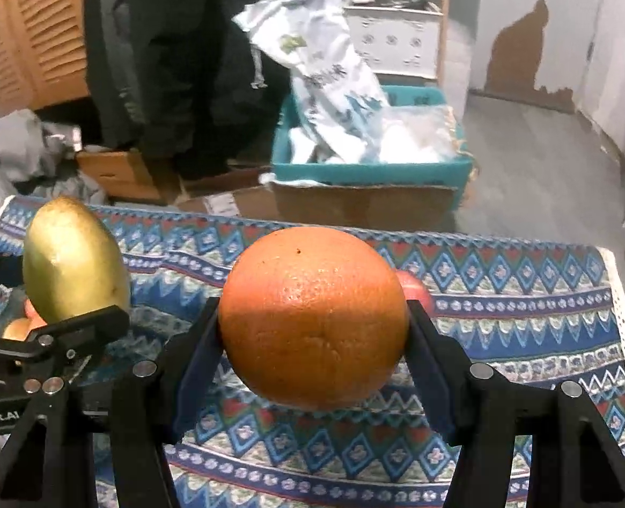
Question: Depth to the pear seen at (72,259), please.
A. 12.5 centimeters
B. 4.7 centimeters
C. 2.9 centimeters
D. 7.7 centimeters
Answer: A

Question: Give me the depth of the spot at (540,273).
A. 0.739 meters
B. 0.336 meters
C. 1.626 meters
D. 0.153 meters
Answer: B

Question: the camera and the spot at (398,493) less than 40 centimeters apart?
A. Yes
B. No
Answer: A

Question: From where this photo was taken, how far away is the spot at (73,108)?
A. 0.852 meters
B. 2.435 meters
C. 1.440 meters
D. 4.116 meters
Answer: A

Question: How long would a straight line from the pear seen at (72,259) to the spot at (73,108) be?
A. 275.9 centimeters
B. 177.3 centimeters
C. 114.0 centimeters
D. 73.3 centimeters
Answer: C

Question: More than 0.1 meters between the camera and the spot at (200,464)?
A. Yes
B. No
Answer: A

